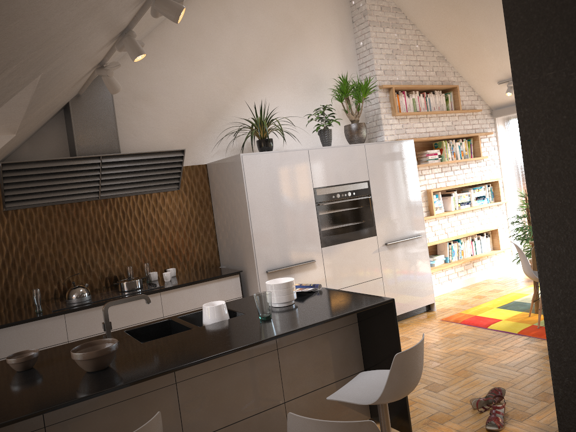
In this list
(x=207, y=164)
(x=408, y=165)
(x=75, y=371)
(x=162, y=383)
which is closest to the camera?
(x=75, y=371)

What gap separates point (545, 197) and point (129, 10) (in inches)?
89.6

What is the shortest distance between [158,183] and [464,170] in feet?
14.1

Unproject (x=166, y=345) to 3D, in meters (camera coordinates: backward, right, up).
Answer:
(-2.52, -0.62, -0.76)

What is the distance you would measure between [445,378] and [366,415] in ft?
3.39

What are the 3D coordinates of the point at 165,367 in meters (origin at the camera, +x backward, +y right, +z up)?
(-2.18, -0.54, -0.76)

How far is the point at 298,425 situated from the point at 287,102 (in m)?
4.51

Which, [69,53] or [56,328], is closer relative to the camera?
[69,53]

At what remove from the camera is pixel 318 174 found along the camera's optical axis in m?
4.98

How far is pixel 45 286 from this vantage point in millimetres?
4317

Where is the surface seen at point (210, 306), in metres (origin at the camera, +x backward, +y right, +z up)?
(-3.11, -0.48, -0.70)

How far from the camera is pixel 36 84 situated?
208 centimetres

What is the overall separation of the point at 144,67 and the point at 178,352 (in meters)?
3.35

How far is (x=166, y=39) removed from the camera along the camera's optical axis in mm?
5049

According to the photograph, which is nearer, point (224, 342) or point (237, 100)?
point (224, 342)

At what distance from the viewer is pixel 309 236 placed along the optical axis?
488 cm

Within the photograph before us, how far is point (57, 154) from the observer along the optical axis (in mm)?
4438

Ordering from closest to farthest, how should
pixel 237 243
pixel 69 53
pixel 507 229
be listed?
pixel 69 53
pixel 237 243
pixel 507 229

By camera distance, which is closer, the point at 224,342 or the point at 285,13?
the point at 224,342

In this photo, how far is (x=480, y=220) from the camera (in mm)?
7060

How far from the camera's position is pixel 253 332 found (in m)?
2.54

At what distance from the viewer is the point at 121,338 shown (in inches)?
109

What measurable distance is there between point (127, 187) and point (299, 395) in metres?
2.64
